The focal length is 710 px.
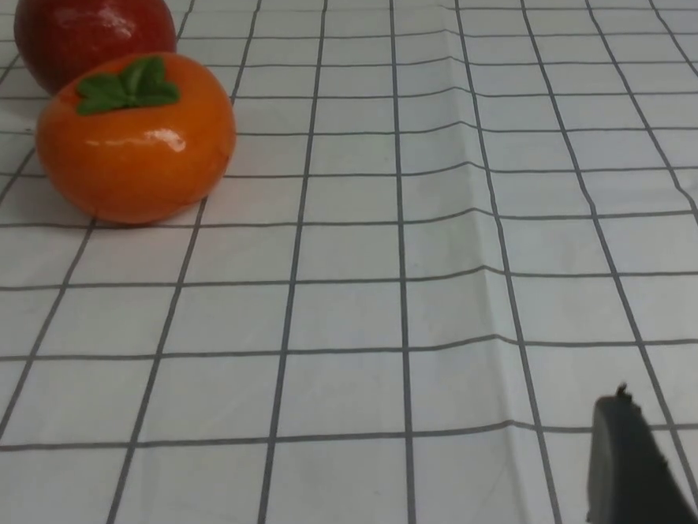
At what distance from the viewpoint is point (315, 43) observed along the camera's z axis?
482mm

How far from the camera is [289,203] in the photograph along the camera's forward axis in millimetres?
353

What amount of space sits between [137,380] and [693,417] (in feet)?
0.669

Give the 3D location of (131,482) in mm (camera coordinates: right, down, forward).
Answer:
(-71, 73, 243)

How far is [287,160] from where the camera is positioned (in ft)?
1.246

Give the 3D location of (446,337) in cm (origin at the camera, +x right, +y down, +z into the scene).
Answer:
(3.8, 3.0, 28.1)

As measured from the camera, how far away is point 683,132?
0.381 m

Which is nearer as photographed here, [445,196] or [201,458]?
[201,458]

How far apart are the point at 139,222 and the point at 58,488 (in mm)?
129

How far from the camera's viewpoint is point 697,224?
32.4cm

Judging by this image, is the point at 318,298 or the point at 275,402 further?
the point at 318,298

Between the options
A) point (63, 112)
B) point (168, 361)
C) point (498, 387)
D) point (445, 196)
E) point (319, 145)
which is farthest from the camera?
point (319, 145)

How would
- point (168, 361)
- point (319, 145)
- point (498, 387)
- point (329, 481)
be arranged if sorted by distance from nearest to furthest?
point (329, 481), point (498, 387), point (168, 361), point (319, 145)

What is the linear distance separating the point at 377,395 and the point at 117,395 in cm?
9.5

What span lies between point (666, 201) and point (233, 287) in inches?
8.24

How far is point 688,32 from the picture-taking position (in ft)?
1.543

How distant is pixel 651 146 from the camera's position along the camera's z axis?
373 mm

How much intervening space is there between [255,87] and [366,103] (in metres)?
0.070

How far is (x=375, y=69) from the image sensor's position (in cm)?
45.0

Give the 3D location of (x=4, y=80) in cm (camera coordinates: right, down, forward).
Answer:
(-20.7, -11.0, 45.8)

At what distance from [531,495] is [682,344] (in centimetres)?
9.5

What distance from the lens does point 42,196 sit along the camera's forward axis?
0.364 m

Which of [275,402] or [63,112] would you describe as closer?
[275,402]
